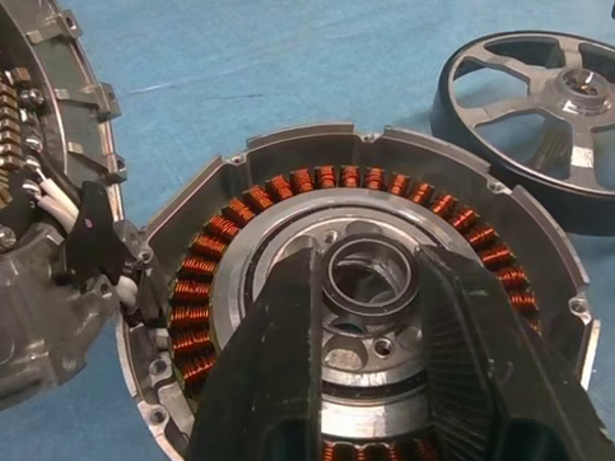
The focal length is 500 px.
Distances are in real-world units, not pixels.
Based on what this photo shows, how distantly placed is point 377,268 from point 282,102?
0.333 ft

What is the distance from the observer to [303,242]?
113mm

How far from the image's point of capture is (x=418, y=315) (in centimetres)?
10.4

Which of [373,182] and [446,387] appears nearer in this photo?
[446,387]

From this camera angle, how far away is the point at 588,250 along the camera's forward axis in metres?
0.145

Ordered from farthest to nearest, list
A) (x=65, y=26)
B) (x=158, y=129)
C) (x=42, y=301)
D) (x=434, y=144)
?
(x=158, y=129) → (x=434, y=144) → (x=65, y=26) → (x=42, y=301)

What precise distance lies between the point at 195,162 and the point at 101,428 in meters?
0.089

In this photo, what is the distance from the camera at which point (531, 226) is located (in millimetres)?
113

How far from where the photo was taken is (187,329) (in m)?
0.102

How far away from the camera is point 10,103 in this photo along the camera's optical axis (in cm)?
8.8

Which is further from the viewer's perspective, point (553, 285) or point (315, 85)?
point (315, 85)

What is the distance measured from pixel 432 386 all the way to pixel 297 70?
0.153m

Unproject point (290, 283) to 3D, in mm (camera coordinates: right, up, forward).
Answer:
(-3, -9, 87)

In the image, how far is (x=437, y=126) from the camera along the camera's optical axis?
0.159 metres

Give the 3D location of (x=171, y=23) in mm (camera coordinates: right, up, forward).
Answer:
(-63, 96, 227)

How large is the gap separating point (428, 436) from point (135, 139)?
139mm

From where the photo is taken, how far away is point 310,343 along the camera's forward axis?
0.227 feet

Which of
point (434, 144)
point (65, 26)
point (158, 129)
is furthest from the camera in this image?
point (158, 129)

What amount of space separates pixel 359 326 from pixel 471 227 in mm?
40

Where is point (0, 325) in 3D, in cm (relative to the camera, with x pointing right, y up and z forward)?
(-4.0, -1.3, 6.6)

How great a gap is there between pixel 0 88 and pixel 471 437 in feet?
0.312

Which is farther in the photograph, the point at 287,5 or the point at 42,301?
the point at 287,5

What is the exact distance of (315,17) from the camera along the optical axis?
0.233m
